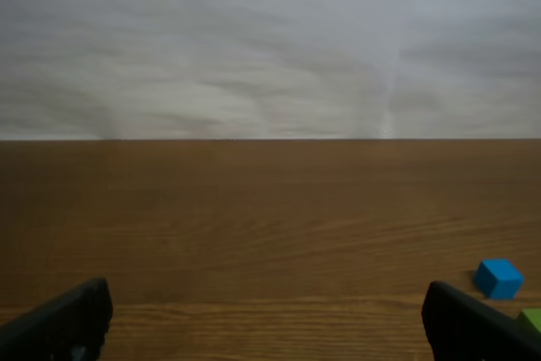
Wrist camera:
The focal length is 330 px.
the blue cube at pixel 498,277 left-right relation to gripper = right
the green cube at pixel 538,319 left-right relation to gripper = right
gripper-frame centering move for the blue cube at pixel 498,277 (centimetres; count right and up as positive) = [21, -14]
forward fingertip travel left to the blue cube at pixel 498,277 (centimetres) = 17
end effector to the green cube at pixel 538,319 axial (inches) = 5
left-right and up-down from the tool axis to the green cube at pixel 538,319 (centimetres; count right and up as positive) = [22, -15]
